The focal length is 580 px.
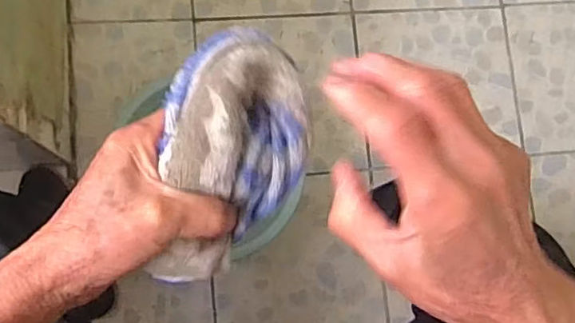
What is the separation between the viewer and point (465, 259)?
25.7 centimetres

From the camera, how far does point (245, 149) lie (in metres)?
0.32

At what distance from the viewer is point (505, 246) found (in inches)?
10.43

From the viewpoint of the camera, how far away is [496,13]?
1.10m

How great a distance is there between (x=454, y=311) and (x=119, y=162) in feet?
0.63

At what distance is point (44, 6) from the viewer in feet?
2.72

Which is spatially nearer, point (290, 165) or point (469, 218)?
point (469, 218)

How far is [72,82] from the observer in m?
0.99

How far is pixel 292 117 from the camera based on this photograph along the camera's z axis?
0.32m

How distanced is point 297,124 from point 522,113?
87.7 cm

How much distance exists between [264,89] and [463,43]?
0.86m

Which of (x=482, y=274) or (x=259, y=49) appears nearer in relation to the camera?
(x=482, y=274)

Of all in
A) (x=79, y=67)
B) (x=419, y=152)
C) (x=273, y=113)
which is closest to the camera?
(x=419, y=152)

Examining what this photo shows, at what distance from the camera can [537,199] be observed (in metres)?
1.07

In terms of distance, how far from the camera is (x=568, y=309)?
0.930ft

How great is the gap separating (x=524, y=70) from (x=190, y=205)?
0.94 m

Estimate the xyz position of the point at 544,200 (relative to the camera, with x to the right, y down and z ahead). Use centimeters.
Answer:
(47.3, 7.1, 106.5)

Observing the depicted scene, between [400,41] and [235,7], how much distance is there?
0.31 metres

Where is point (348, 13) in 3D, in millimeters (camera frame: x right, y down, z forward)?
(114, -275, 1082)

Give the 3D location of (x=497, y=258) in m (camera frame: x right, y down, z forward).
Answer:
(0.096, 0.044, 0.263)

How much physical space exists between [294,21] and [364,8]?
0.449ft

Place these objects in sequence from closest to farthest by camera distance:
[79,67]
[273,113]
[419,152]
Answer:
[419,152] < [273,113] < [79,67]
